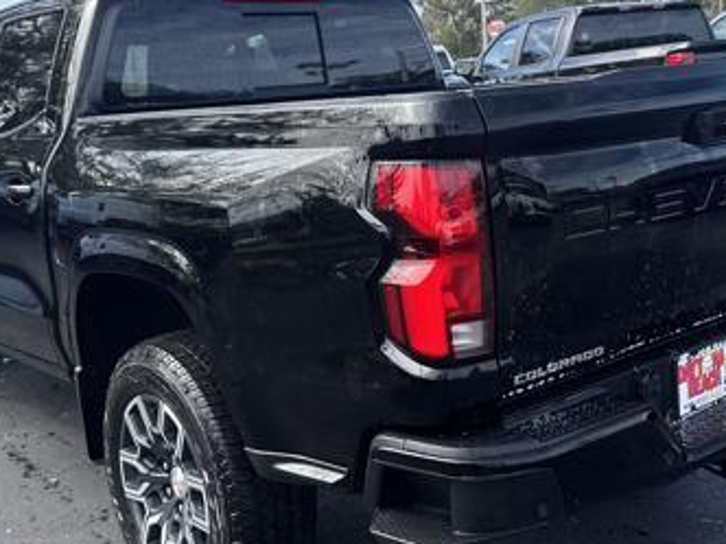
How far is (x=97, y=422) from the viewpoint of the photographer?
3.42 meters

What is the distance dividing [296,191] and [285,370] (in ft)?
1.44

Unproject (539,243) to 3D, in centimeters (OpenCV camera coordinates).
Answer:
(40, -7, 227)

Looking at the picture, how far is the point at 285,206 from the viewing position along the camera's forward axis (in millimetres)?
2385

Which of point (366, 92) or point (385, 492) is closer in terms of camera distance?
point (385, 492)

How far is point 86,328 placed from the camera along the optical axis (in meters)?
3.30

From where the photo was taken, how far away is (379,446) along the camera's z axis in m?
2.29

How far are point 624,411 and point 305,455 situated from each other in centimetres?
77

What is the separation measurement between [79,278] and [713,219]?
1.91 m

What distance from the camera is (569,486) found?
7.48ft

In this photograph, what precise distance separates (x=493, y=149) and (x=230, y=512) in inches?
48.2

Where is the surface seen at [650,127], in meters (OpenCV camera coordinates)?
(0.72, -0.36, 2.46)

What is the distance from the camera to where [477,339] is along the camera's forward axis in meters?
2.21

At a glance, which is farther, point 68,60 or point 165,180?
point 68,60

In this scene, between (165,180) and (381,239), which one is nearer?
(381,239)

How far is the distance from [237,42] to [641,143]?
1745 millimetres

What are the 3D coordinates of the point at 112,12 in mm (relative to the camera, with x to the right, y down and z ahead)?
(-850, -884, 3372)

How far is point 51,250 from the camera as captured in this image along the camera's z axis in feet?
11.1

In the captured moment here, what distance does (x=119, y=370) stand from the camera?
3.08 metres

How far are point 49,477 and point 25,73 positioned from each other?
1.64 meters

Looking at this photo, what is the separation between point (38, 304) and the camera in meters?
3.62

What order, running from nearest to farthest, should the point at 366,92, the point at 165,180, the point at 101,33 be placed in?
the point at 165,180
the point at 101,33
the point at 366,92

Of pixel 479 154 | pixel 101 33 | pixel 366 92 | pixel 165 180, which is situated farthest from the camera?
pixel 366 92
